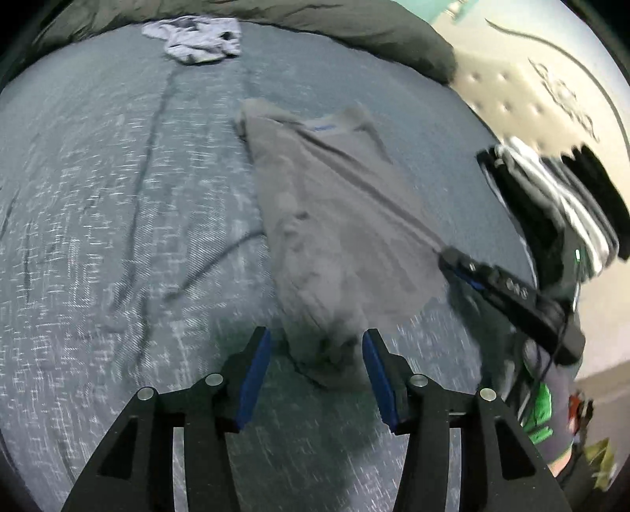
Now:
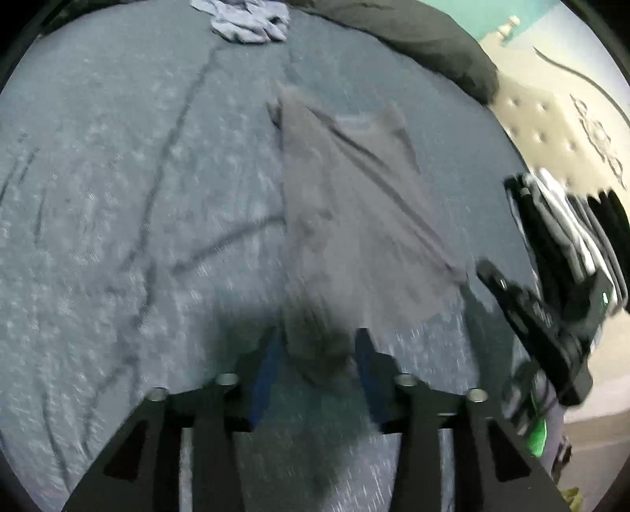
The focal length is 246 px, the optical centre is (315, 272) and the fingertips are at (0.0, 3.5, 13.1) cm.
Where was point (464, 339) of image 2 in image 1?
[463, 318]
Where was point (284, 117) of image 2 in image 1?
[250, 131]
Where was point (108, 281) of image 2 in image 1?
[104, 322]
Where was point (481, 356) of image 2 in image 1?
[482, 331]
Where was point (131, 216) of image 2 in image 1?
[115, 254]
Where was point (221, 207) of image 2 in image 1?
[202, 231]
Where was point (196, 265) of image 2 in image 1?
[187, 291]
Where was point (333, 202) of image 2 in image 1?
[310, 206]
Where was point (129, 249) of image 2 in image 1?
[119, 287]
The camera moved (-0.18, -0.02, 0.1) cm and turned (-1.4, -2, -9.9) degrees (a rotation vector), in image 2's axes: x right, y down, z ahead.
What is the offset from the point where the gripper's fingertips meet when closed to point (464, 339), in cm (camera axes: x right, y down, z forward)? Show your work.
In image 1: (463, 318)
Lens distortion: too large to triangulate
Depth ≈ 23.9 cm
Right of the camera ≈ 17.3 cm
Down from the camera ≈ 7.8 cm
From the fingertips = (right, down, depth) - fingertips = (17.3, 7.8, 23.9) - (0.0, 3.5, 13.1) = (17.3, 4.3, 10.8) cm
Is that point where the fingertips would close? no
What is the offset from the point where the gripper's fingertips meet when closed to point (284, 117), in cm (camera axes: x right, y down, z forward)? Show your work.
In image 1: (250, 131)
Lens distortion: too large to triangulate
Depth ≈ 22.3 cm
Right of the camera ≈ -3.3 cm
Down from the camera ≈ -16.4 cm
From the fingertips = (right, down, depth) - fingertips = (-3.3, -16.4, 22.3) - (0.0, 3.5, 13.1) = (-3.3, -19.9, 9.2) cm
Is that point where the fingertips would close? no
